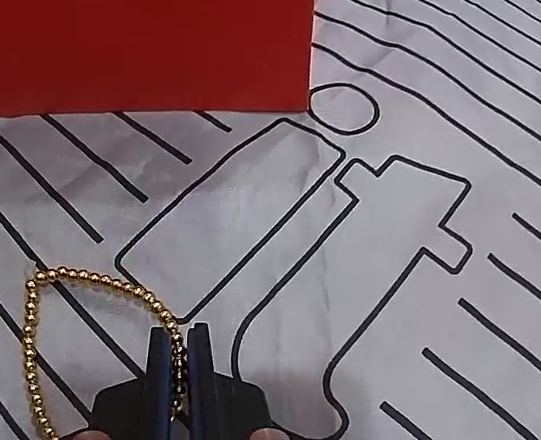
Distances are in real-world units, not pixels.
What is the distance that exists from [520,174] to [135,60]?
13.3 cm

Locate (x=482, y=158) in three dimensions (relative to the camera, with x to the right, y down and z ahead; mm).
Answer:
(73, -21, 162)

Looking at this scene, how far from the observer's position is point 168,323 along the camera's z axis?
0.133 meters

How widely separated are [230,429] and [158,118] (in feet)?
0.378

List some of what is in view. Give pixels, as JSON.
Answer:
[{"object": "gold bead bracelet", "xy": [47, 324]}]

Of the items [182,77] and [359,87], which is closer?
[182,77]

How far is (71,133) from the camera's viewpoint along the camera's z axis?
16.6cm

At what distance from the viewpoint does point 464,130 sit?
0.168 metres

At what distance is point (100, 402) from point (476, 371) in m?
0.099

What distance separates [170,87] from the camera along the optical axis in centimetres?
16.0

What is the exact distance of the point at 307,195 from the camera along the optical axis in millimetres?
155

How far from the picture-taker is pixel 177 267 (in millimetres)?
142

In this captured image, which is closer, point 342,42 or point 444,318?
point 444,318

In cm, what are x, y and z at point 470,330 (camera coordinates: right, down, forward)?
(5.8, 3.1, 13.4)

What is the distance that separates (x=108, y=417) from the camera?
0.277 feet

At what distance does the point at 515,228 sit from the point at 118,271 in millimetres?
124

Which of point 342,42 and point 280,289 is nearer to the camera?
point 280,289

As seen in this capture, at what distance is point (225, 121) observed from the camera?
0.168 m
